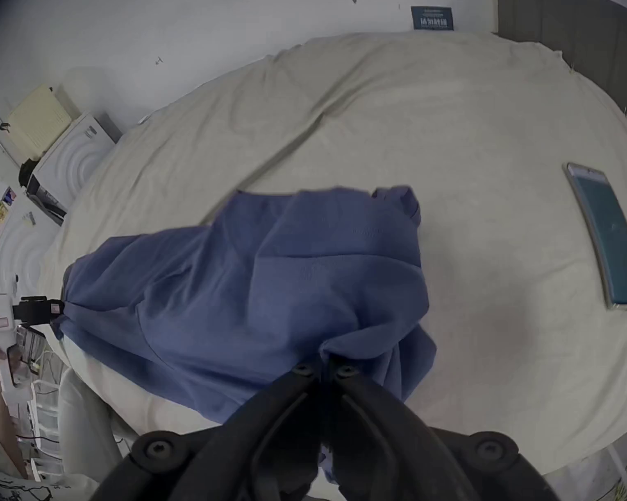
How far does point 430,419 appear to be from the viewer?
102 millimetres

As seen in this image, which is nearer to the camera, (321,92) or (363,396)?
(363,396)

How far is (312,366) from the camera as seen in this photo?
0.092 metres

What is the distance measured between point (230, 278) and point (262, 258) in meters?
0.031

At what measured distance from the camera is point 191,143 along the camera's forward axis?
1.261 ft

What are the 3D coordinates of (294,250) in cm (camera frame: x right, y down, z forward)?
(-1.2, 0.0, 14.0)

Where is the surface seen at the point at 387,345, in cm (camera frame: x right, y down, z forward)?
(3.7, 4.8, 10.6)

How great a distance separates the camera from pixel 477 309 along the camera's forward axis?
4.88 inches

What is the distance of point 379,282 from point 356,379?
5.6 cm

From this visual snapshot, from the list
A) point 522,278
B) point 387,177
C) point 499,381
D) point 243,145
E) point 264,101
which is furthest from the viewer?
point 264,101

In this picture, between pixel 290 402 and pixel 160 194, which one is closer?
pixel 290 402

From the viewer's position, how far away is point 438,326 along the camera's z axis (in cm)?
12.8

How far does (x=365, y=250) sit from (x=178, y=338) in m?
0.139

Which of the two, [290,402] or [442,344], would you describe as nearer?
[290,402]

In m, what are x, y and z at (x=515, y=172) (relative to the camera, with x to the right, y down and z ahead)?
(0.193, -0.076, 0.160)

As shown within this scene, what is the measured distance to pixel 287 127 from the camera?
0.948 feet

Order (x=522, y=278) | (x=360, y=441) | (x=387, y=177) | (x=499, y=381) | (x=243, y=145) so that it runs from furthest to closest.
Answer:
(x=243, y=145) → (x=387, y=177) → (x=522, y=278) → (x=499, y=381) → (x=360, y=441)

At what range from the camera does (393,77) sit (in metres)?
0.294

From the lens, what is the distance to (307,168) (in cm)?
23.5

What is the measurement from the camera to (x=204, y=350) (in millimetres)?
132

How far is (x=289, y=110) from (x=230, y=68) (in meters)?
0.903

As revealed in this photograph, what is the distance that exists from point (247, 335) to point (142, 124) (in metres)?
1.293

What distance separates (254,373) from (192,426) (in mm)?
99
